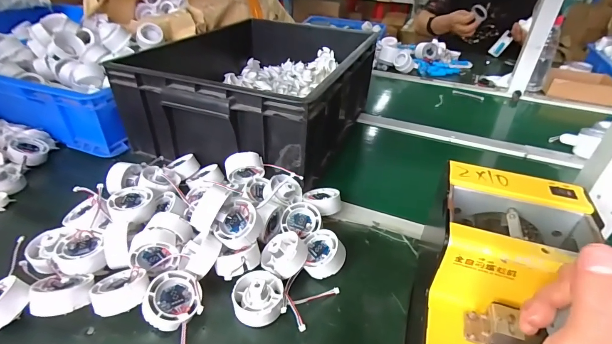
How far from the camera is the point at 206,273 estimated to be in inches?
14.81

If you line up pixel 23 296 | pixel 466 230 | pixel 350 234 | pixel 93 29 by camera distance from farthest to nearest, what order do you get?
1. pixel 93 29
2. pixel 350 234
3. pixel 23 296
4. pixel 466 230

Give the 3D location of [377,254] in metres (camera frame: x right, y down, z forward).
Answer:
(0.093, 0.108, 0.432)

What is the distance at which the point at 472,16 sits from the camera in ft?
3.819

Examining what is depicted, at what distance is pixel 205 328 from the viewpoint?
347 mm

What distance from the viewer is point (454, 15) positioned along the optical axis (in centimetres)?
124.7

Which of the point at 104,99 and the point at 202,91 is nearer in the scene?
the point at 202,91

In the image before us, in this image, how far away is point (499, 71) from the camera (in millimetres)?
1257

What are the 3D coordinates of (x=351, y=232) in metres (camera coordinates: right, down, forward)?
(0.063, 0.084, 0.460)

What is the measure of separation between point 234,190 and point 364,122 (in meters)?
0.398

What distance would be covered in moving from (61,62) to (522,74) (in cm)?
109.5

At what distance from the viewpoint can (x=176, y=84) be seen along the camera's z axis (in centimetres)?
48.5

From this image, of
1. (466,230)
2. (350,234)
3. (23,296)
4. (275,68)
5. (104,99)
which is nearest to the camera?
(466,230)

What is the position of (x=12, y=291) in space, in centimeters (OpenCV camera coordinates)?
(-28.9, 11.8, 32.8)

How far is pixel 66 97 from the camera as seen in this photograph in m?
0.543

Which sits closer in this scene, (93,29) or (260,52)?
(93,29)

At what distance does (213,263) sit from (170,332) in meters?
0.078

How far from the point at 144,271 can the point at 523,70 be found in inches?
39.74

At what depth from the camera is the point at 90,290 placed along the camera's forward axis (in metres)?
0.344

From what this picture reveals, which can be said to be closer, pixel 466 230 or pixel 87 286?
pixel 466 230

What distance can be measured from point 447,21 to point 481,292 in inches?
49.41

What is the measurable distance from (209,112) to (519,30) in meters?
1.199

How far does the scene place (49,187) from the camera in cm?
56.7
